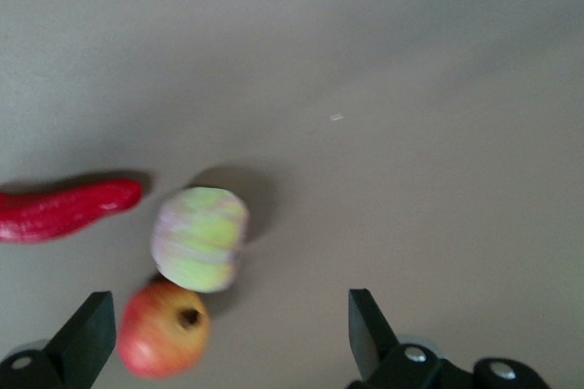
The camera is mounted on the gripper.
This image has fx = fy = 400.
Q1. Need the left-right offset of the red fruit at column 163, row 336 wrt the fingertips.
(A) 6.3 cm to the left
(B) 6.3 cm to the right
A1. (A) 6.3 cm to the left

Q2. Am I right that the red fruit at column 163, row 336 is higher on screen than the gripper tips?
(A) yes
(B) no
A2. (B) no

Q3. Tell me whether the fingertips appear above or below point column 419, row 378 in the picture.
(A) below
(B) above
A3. (B) above

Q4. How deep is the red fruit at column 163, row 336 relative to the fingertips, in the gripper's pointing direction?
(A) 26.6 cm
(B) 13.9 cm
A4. (B) 13.9 cm

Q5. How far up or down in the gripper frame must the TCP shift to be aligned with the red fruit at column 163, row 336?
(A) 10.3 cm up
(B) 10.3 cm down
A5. (B) 10.3 cm down

